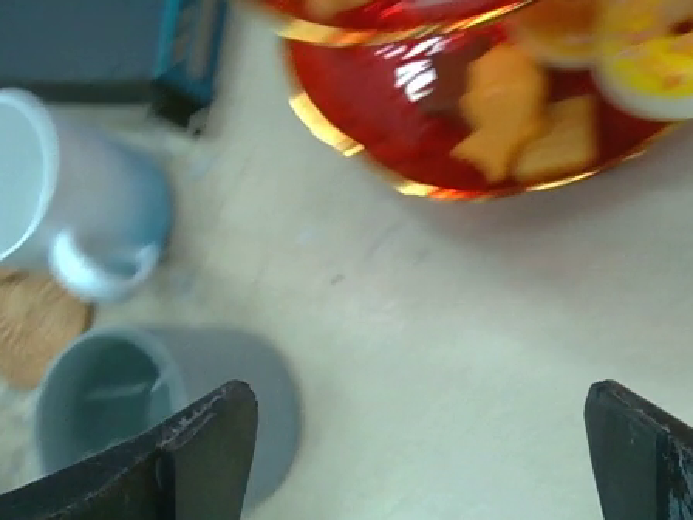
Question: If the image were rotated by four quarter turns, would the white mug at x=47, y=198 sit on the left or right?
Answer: left

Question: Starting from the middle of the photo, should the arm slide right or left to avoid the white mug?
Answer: right

